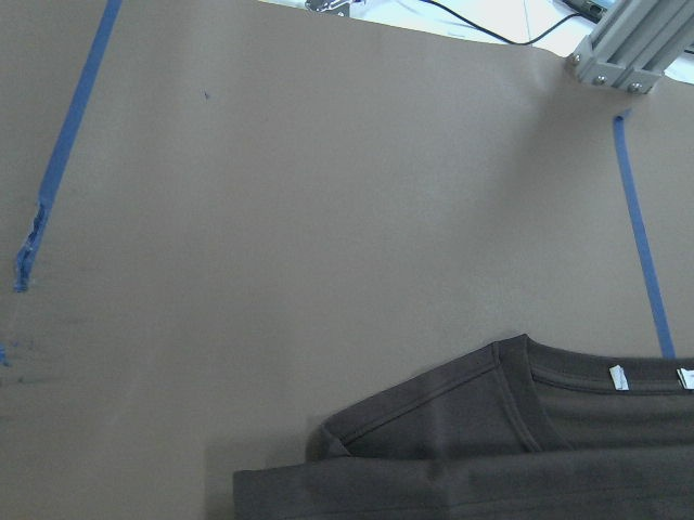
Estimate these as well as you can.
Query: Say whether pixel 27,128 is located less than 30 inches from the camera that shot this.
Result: Yes.
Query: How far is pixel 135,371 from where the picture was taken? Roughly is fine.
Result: It's roughly 27 centimetres from the lens.
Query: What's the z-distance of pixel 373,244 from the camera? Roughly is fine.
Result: Its depth is about 33 centimetres.
